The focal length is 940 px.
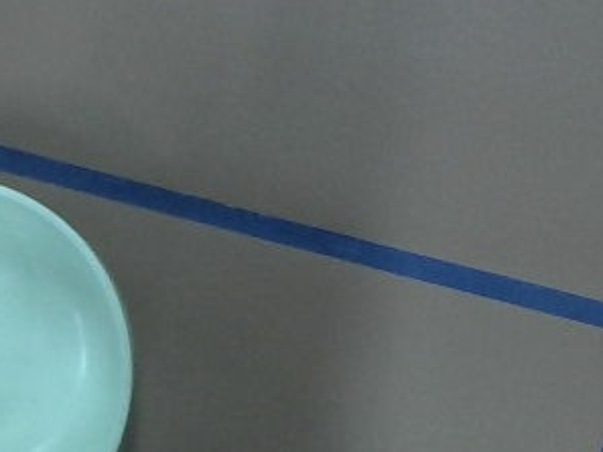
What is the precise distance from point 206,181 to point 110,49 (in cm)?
6.7

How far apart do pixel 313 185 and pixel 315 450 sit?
4.07 inches

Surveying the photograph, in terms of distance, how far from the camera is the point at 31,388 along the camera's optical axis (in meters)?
0.379

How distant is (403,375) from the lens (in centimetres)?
37.3

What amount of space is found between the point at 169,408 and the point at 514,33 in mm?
202

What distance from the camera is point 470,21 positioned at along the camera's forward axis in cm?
37.0

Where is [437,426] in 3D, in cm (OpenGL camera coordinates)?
(5.3, -7.8, -37.1)

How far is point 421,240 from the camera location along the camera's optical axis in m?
0.372

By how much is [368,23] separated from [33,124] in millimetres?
141

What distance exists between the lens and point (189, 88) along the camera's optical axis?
1.248 ft

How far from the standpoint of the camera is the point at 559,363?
367 mm

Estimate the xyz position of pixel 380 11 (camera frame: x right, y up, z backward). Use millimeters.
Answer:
(32, 87, -373)

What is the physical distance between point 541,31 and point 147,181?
0.556 ft

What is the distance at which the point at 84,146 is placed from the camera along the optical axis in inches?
15.13

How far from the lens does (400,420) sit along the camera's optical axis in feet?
1.223

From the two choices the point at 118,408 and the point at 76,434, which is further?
the point at 76,434

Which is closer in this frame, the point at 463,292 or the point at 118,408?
the point at 118,408

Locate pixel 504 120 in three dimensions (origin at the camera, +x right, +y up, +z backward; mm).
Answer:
(81, 42, -369)

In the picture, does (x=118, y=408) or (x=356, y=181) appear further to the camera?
(x=356, y=181)

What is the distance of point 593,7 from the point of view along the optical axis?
1.200 feet

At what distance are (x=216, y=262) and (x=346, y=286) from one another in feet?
0.172
